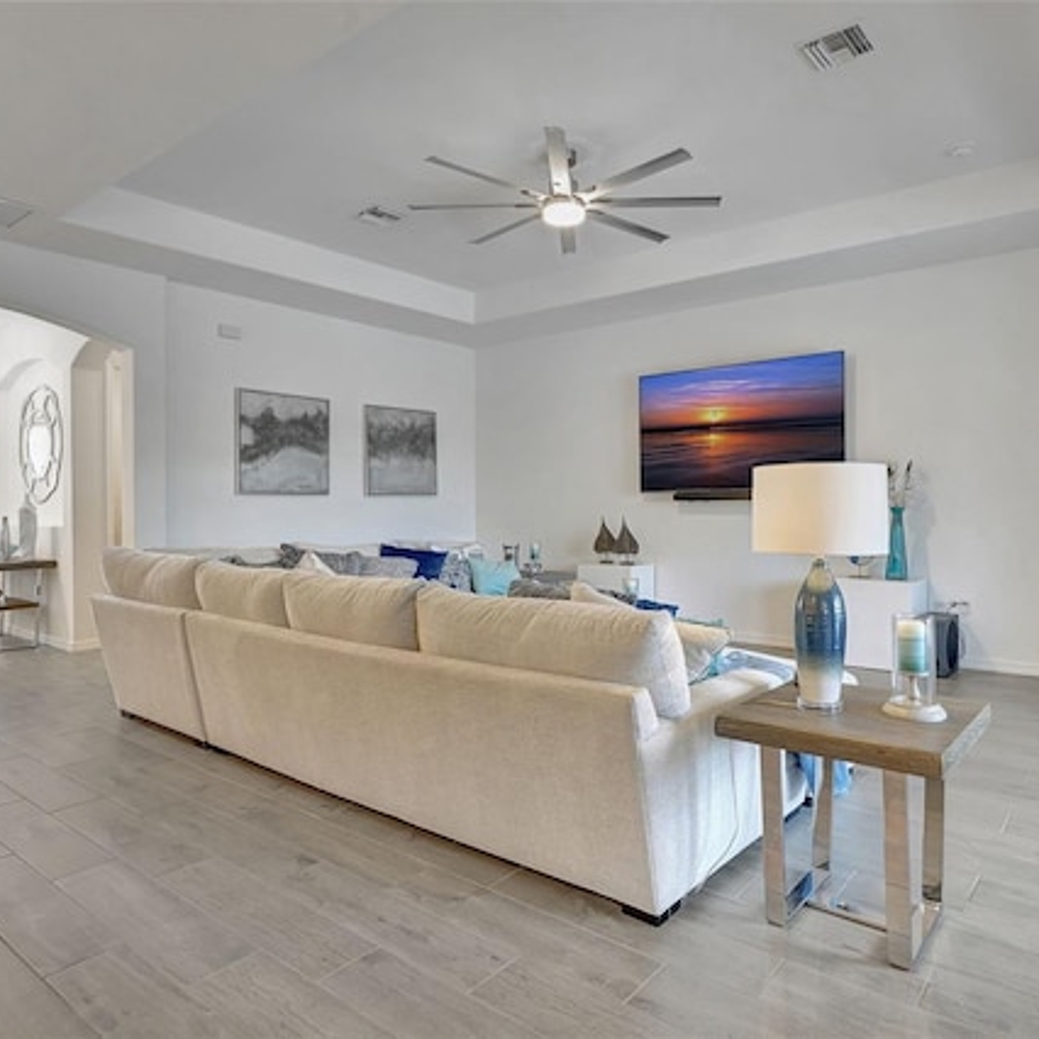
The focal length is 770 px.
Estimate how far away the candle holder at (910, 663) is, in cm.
211.1
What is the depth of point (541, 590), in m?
2.949
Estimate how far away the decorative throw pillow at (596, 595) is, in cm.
257.3
